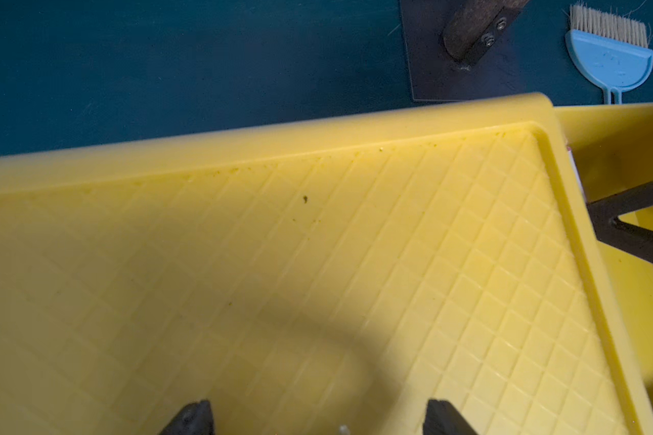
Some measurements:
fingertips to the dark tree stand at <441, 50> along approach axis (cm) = 35.6
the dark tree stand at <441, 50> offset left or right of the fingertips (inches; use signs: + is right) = 5.4
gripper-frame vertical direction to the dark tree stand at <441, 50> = up
